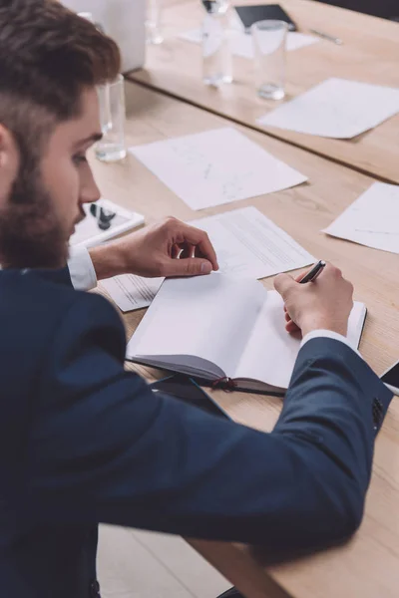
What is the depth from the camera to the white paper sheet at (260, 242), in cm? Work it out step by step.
Opposite edges: (189, 223), (316, 260)
Real size across the line of sight: about 23.1 cm
Size in the image = sqrt((316 - 189)^2 + (260 - 223)^2) = 132 px
Focal length: about 740 px
Distance from the camera = focal length * real size / size in the image = 740 * 23.1 / 132 = 129.5 cm
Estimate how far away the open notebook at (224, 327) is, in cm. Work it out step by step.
Opposite edges: (147, 309), (298, 353)
Real size across the line of sight: about 22.2 cm
Size in the image = sqrt((298 - 147)^2 + (353 - 309)^2) = 157 px
Distance from the camera = focal length * real size / size in the image = 740 * 22.2 / 157 = 104.6 cm
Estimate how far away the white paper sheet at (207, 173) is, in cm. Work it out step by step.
Opposite edges: (129, 150), (306, 181)
Real size across the line of sight: about 37.8 cm
Size in the image = sqrt((306 - 129)^2 + (181 - 150)^2) = 180 px
Distance from the camera = focal length * real size / size in the image = 740 * 37.8 / 180 = 155.4 cm
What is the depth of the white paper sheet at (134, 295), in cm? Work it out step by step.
Opposite edges: (97, 288), (155, 294)
Real size across the line of sight: about 9.6 cm
Size in the image = sqrt((155 - 97)^2 + (294 - 288)^2) = 58 px
Distance from the camera = focal length * real size / size in the image = 740 * 9.6 / 58 = 122.5 cm
